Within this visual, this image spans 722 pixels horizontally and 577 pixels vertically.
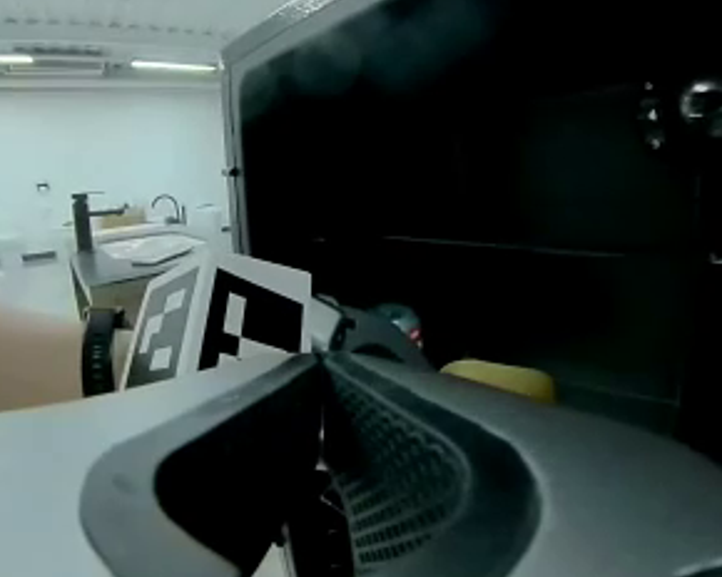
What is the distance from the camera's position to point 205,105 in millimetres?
4602

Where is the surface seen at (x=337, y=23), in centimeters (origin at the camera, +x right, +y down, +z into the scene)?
(-1.2, -14.8, 17.7)

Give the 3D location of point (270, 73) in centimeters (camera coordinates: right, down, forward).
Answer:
(-6.9, -16.1, 24.9)

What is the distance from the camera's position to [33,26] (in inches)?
105.23

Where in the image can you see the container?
(501, 381)

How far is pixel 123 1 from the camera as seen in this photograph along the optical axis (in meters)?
2.72

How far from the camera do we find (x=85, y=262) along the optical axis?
0.88 meters

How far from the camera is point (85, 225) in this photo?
0.99 metres

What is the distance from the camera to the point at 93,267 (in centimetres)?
83.7

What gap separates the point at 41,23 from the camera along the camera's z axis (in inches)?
106.63

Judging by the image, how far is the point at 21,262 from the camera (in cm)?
425.4
